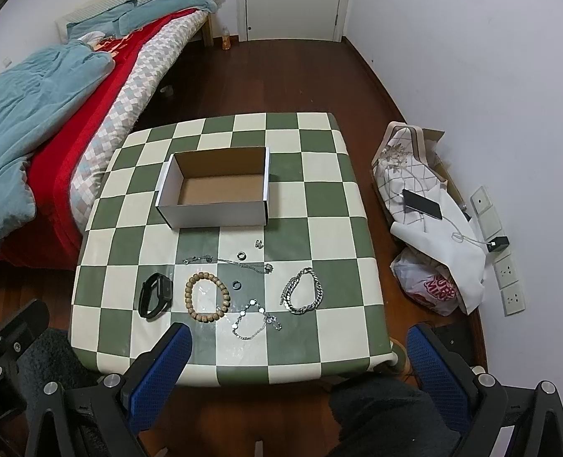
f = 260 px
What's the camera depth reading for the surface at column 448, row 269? 62.7 centimetres.
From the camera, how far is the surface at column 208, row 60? 170.2 centimetres.
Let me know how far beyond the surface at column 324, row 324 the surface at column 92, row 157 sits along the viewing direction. 17.0 centimetres.
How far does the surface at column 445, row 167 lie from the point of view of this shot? 89.5 centimetres.
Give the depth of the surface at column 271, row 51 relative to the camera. 176.6 centimetres.
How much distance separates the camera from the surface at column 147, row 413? 5.9 centimetres.
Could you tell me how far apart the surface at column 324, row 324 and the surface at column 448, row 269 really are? 50.1 centimetres.
